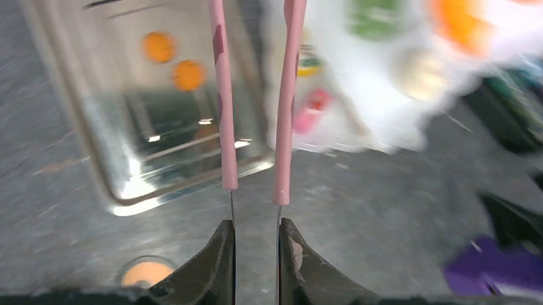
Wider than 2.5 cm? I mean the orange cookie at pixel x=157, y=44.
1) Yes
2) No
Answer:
1
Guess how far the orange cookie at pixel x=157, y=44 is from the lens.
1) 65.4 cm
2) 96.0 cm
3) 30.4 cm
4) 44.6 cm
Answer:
4
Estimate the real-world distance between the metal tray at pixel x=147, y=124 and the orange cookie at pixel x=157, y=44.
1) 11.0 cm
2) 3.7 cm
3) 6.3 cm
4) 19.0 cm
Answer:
1
